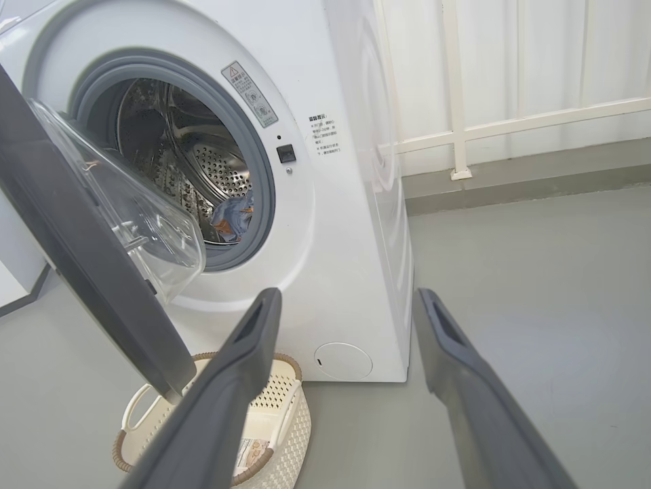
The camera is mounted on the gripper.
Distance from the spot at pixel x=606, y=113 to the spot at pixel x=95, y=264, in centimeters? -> around 131.9 centimeters
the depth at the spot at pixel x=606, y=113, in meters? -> around 0.962 meters
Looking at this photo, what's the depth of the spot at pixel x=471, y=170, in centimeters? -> around 117.0 centimeters
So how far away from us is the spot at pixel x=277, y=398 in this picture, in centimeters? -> around 58.4 centimeters
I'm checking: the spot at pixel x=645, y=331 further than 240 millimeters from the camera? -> yes
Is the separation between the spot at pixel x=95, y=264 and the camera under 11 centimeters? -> no
